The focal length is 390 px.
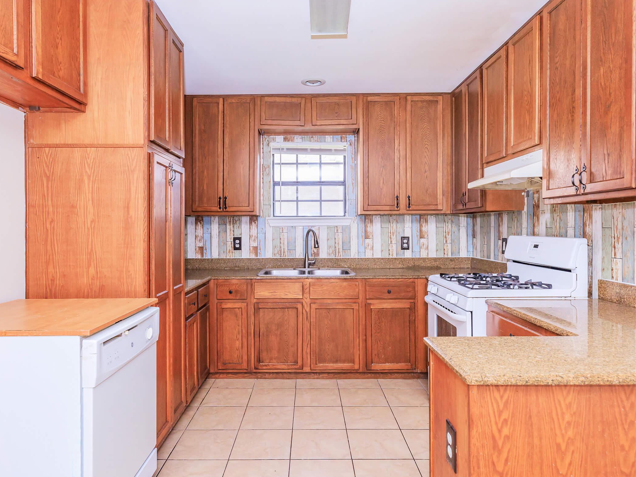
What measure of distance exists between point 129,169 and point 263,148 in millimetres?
1886

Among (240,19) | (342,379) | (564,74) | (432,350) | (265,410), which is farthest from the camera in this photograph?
(342,379)

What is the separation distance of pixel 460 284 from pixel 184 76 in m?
2.41

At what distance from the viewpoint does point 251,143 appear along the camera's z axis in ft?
11.1

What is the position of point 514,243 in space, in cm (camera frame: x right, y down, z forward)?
(137, 3, 265)

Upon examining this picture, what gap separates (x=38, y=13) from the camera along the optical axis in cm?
159

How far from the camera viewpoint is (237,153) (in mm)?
3389

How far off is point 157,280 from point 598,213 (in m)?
2.39

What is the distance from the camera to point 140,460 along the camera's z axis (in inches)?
67.9

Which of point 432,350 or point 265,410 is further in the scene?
point 265,410

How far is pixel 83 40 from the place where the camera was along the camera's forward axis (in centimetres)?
191

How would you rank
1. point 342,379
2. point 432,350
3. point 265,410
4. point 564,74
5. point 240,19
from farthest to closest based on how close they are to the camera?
point 342,379
point 265,410
point 240,19
point 564,74
point 432,350

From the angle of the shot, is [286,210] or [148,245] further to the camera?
[286,210]

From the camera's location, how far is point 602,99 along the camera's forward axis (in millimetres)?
1577

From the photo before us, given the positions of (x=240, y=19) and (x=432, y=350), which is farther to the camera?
(x=240, y=19)

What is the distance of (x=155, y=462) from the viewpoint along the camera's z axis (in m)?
1.89

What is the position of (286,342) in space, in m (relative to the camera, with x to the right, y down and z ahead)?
(-0.26, 0.85, 3.18)

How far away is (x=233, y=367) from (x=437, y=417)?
230 cm

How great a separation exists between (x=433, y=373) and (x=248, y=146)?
2.66 m

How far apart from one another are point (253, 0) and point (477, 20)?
4.12ft

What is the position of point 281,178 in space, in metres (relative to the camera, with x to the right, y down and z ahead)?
(-0.34, -0.58, 3.74)

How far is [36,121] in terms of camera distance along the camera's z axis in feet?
6.33

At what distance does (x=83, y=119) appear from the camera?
1.94 m
